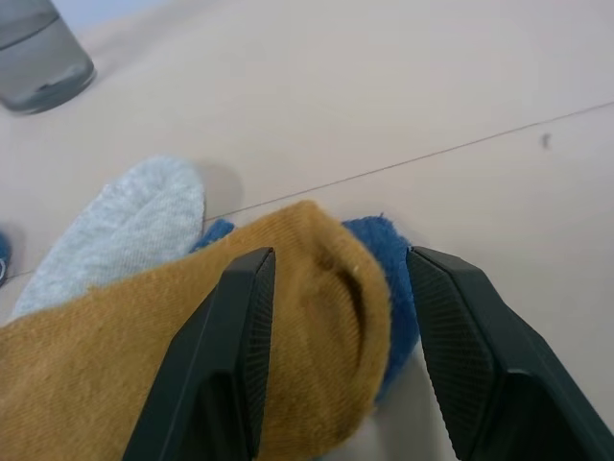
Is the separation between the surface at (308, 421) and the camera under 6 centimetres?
no
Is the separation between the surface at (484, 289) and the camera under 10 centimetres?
yes
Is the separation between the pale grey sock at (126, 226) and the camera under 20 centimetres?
yes
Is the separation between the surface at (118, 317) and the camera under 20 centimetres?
yes
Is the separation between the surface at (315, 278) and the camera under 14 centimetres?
yes
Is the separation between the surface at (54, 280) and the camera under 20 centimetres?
yes
